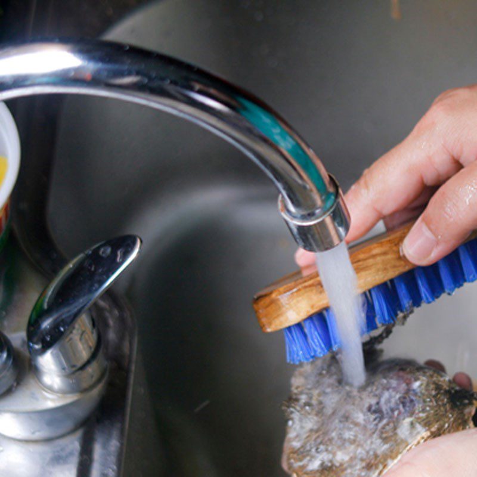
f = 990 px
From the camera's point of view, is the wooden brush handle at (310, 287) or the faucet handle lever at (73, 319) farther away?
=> The wooden brush handle.
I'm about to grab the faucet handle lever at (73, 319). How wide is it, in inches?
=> 1.1 in.
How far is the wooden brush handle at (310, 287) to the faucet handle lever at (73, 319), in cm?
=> 12.0 cm.
